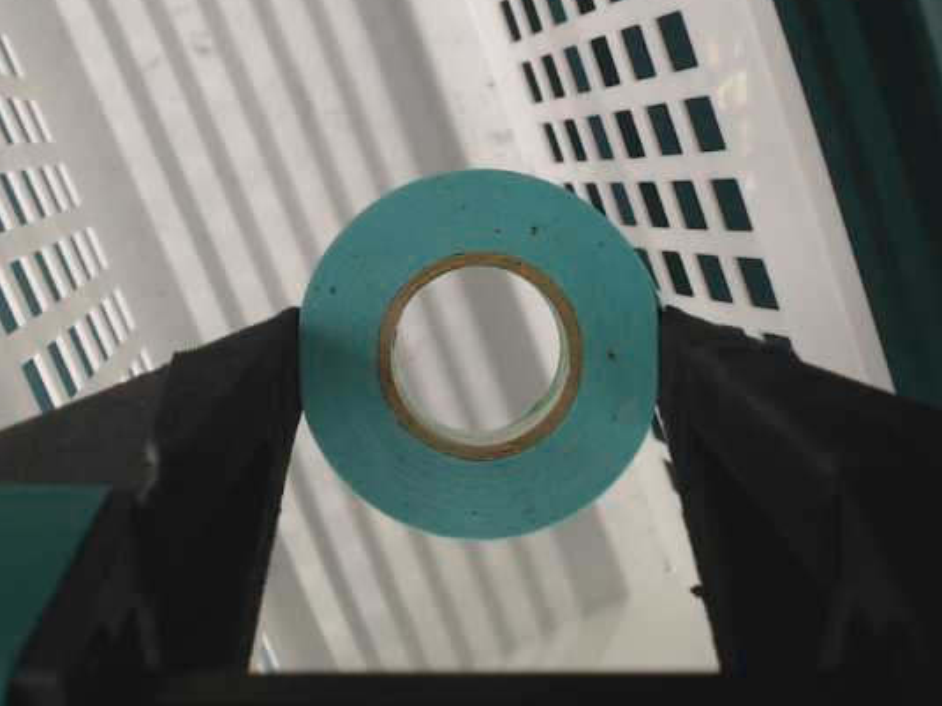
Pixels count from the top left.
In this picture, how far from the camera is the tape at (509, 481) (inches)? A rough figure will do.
about 6 inches
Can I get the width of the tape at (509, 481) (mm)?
about 47 millimetres
